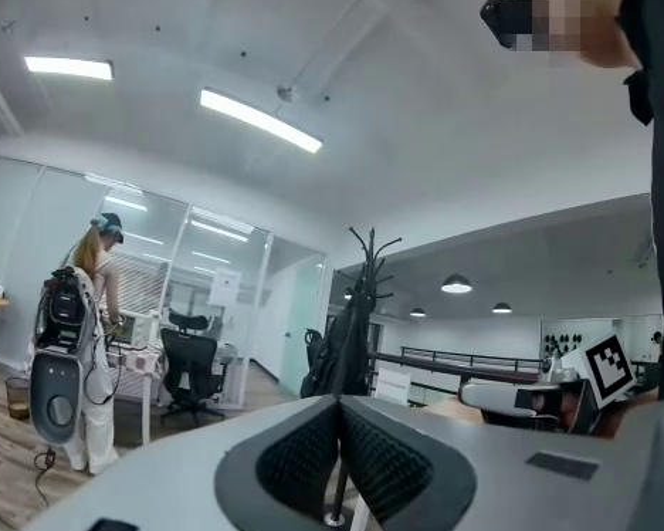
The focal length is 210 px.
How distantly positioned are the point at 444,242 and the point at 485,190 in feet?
2.043

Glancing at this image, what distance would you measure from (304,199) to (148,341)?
8.600 feet

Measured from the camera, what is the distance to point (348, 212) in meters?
3.552

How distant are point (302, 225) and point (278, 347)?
205.2 centimetres

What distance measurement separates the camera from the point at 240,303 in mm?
2409

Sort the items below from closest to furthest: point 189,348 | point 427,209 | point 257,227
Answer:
point 189,348, point 427,209, point 257,227

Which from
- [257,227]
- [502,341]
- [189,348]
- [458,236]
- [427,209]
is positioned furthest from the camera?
[502,341]

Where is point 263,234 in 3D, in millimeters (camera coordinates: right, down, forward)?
(-899, -409, 2757)

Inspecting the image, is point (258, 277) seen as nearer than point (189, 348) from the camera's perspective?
No

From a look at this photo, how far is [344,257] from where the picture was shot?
3169mm

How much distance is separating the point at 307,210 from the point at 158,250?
2016 millimetres

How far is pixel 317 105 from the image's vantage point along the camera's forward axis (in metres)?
2.205

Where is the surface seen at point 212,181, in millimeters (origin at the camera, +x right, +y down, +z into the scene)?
(-1490, -1084, 2450)

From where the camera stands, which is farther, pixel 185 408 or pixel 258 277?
pixel 258 277

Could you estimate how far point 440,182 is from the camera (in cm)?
217.7

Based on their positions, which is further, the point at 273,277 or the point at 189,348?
the point at 273,277

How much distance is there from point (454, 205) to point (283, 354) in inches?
129.00

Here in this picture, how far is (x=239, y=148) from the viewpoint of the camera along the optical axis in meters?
2.580

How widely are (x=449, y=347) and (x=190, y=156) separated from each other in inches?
298.11

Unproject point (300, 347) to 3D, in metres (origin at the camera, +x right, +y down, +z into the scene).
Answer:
(-0.479, 1.203, 3.004)

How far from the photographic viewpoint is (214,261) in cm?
233.0

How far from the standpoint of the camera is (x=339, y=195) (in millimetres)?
3358

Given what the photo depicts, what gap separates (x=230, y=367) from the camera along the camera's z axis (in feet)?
7.150
